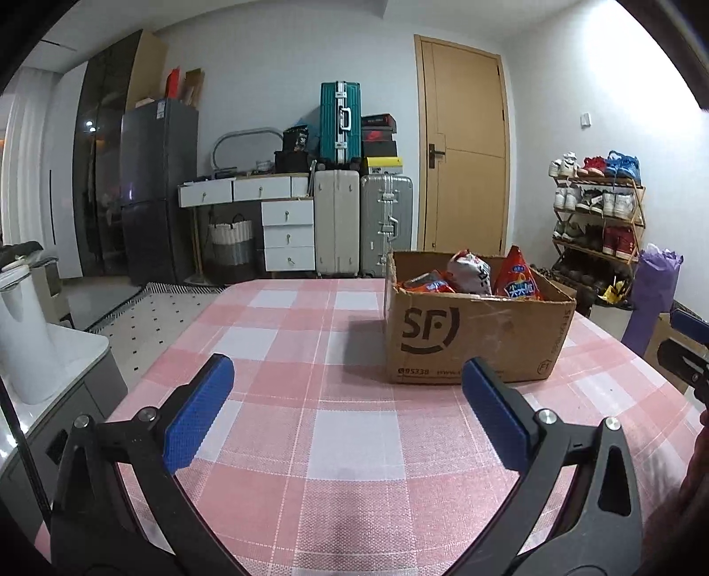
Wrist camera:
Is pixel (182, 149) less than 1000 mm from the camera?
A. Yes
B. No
B
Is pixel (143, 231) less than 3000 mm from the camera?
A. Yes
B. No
A
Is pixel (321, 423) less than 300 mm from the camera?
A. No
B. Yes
B
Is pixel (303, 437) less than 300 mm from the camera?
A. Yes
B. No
A
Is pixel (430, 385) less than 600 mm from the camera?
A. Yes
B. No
A
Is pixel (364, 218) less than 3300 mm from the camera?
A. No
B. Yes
B
